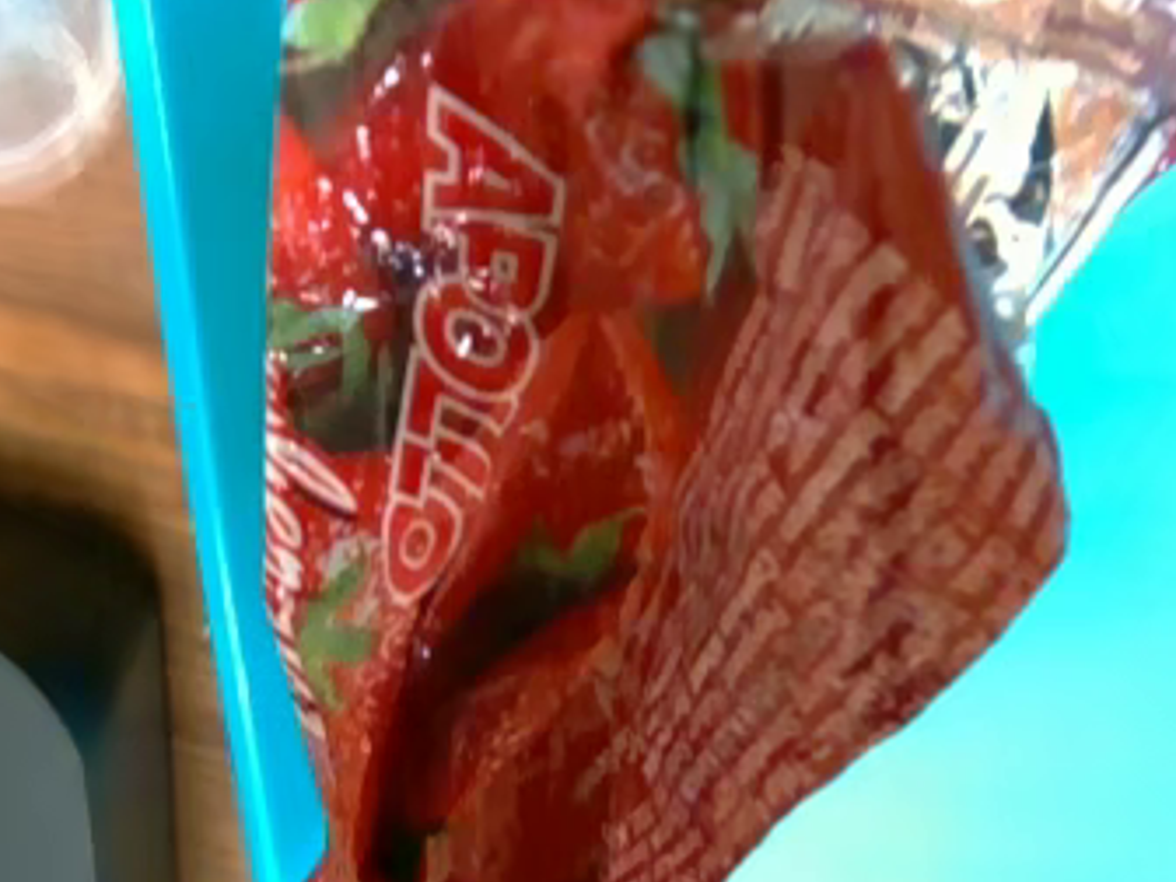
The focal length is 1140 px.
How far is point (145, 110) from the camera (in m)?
0.13
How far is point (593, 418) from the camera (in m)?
0.08
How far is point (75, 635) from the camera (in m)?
0.17
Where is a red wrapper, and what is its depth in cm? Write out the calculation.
Position in the image: (666, 505)
Endpoints: (269, 517), (1028, 596)
Size in the image = √((1028 − 269)² + (596 − 517)²) = 763 px
Physical size ≈ 5.5 cm
Depth = focal length × physical size ÷ size in the image = 1140 × 5.5 ÷ 763 = 8.2 cm
